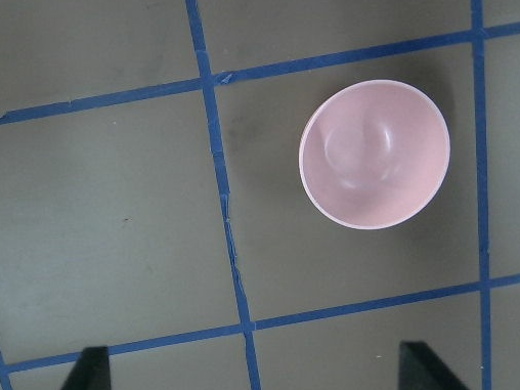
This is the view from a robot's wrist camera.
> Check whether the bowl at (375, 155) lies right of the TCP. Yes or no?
Yes.
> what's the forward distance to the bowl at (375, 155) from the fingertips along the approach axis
26.8 centimeters.
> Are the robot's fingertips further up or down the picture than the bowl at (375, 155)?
Down.
